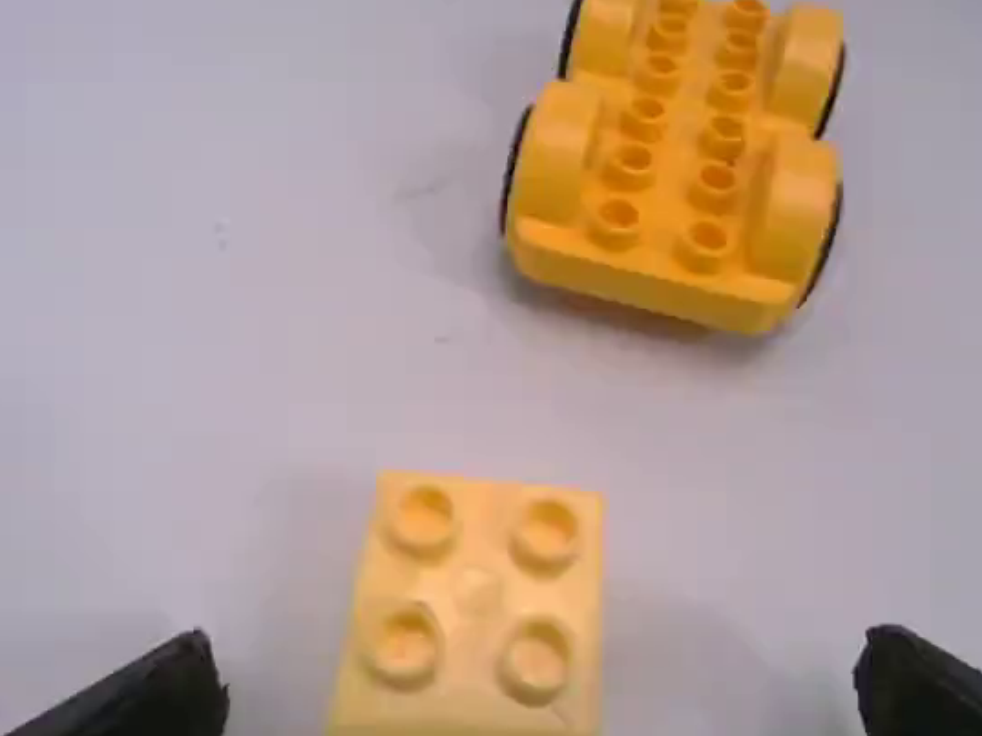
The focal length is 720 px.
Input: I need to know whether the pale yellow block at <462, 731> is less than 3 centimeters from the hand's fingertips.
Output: yes
